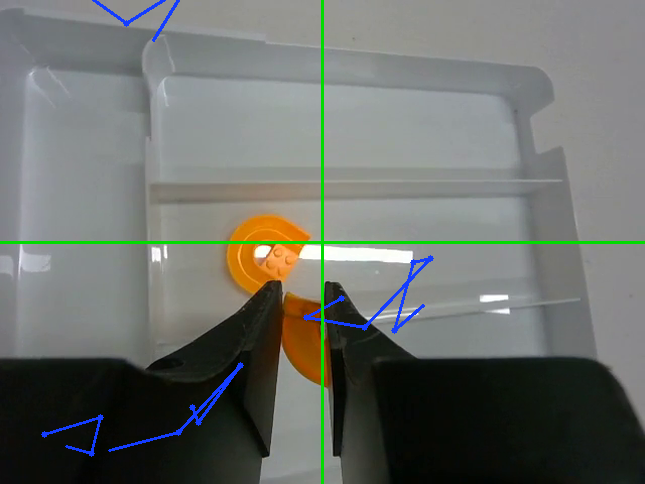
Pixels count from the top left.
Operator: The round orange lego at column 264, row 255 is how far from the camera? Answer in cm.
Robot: approximately 22.9 cm
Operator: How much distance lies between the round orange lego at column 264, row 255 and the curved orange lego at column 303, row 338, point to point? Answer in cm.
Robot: approximately 9.1 cm
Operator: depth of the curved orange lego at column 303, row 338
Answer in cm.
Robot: approximately 14.7 cm
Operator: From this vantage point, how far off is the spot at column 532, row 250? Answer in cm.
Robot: approximately 28.6 cm
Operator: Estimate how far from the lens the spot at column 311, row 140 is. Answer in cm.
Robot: approximately 25.3 cm
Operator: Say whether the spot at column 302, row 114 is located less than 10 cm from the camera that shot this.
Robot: no
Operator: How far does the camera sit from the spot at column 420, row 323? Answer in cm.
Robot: approximately 25.6 cm
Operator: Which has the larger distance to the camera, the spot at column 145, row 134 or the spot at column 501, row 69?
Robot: the spot at column 501, row 69
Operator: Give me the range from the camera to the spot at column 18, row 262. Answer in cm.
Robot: approximately 20.4 cm
